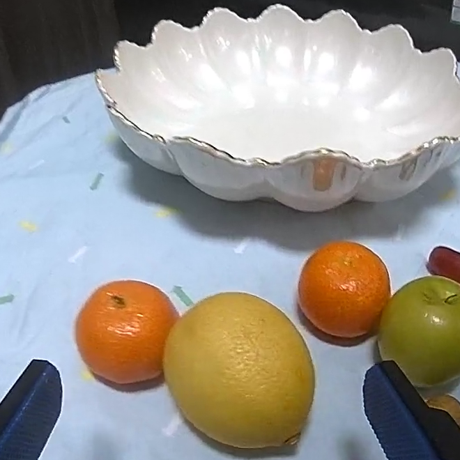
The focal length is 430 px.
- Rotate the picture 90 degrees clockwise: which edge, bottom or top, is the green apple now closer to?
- Bottom.
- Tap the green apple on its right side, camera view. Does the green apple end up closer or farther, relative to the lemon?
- Closer.
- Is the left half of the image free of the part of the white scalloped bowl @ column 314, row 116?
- Yes.
